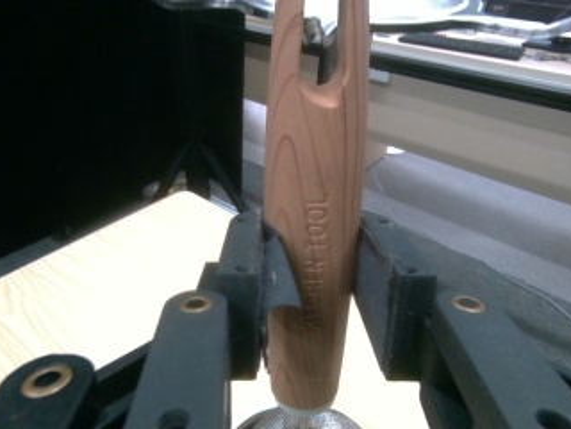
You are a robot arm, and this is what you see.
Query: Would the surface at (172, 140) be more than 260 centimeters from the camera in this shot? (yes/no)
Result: No.
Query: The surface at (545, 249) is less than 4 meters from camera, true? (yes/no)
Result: Yes.
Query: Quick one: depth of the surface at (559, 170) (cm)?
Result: Approx. 141 centimeters.
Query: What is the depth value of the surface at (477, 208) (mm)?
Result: Approx. 1986 millimeters.
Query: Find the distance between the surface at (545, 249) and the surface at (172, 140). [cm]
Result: Approx. 166 centimeters.
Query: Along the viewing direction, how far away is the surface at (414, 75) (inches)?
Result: Approx. 41 inches.
